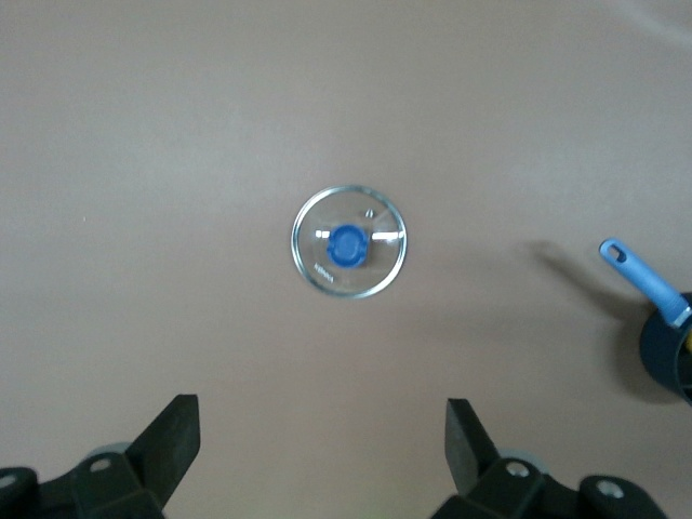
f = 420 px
Find the true width of the lid located at (x=348, y=241). Somewhere near 172 millimetres.
From the camera, how far is the lid located at (x=348, y=241)? I'd estimate 578 millimetres.
